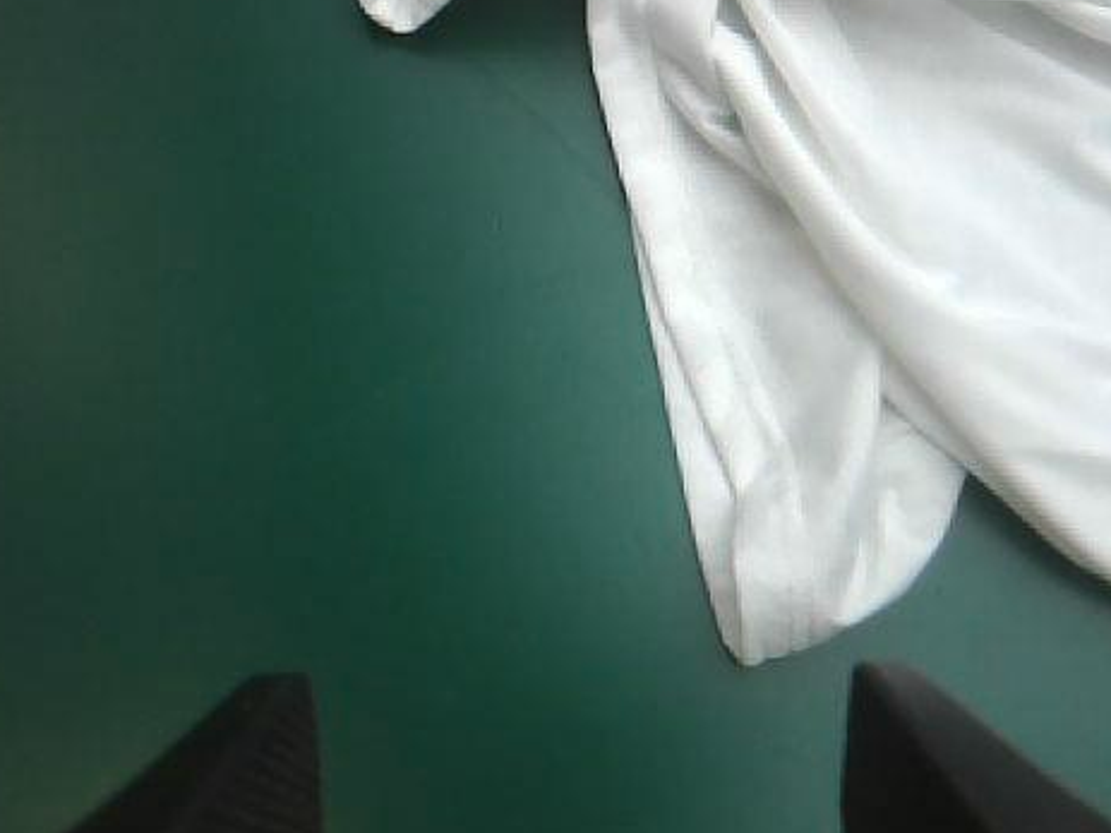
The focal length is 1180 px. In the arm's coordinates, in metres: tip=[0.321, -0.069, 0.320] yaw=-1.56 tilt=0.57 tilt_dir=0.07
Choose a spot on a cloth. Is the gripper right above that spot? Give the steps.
Cloth: at (989, 193)
Where the gripper would land: (610, 709)
Gap right in the picture ≈ 0.124 m
Gap up in the picture ≈ 0.156 m
Picture right, in the arm's axes = (cos(yaw), sin(yaw)) = (cos(-1.56), sin(-1.56)) = (0.011, -1.000)
Picture up, in the arm's axes = (-sin(yaw), cos(yaw)) = (1.000, 0.011)
Move = gap right × picture right + gap up × picture up = 0.124 × (0.011, -1.000) + 0.156 × (1.000, 0.011) = (0.157, -0.122) m
New position = tip + move = (0.321, -0.069) + (0.157, -0.122) = (0.478, -0.191) m
Distance to move = √(0.157² + (-0.122)²) = 0.199 m
Lined up (within 0.02 m)? 0.199 ≥ 0.02, so no
